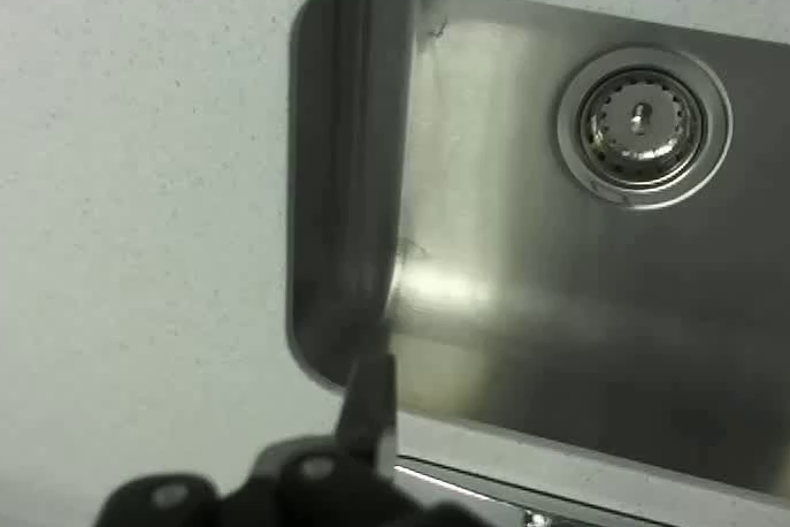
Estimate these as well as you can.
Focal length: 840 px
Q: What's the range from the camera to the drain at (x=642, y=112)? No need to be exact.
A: I'd estimate 58 cm.
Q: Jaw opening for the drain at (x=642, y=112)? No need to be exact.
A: Looks like 11 cm.
